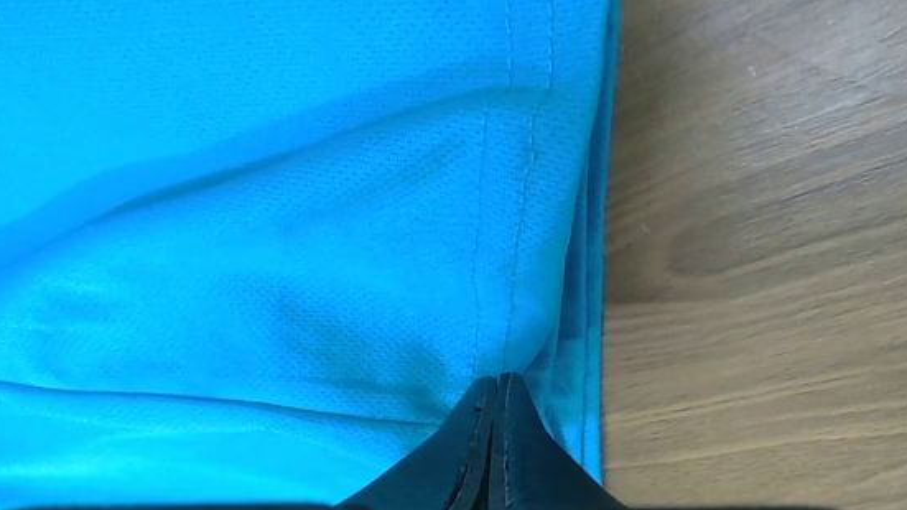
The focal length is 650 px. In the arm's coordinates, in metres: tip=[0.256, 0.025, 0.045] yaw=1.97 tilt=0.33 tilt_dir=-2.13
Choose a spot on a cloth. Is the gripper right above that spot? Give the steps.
Cloth: pixel (297, 190)
Where the gripper would land: (509, 358)
Offset right in the image ≈ -0.047 m
Offset up in the image ≈ 0.040 m
Image right, in the arm's axes = (cos(yaw), sin(yaw)) = (cos(1.97), sin(1.97)) = (-0.389, 0.921)
Image up, in the arm's axes = (-sin(yaw), cos(yaw)) = (-0.921, -0.389)
Move = offset right × image right + offset up × image up = -0.047 × (-0.389, 0.921) + 0.040 × (-0.921, -0.389) = (-0.019, -0.059) m
Goal = tip + move = (0.256, 0.025) + (-0.019, -0.059) = (0.237, -0.034) m
Distance to move = √((-0.019)² + (-0.059)²) = 0.062 m
Lined up (within 0.02 m)? 0.062 ≥ 0.02, so no
